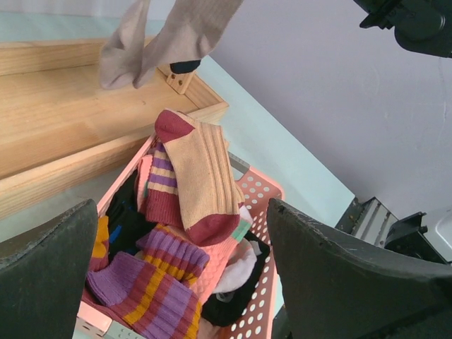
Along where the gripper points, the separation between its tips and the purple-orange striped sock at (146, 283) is 2.4 cm.
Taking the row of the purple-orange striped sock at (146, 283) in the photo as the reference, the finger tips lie above it.
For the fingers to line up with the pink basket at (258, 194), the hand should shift 11.6 cm to the right.
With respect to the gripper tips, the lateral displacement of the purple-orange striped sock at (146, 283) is 3.7 cm to the left.
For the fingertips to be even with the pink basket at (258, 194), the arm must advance 18.8 cm.
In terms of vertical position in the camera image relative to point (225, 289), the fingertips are further up.
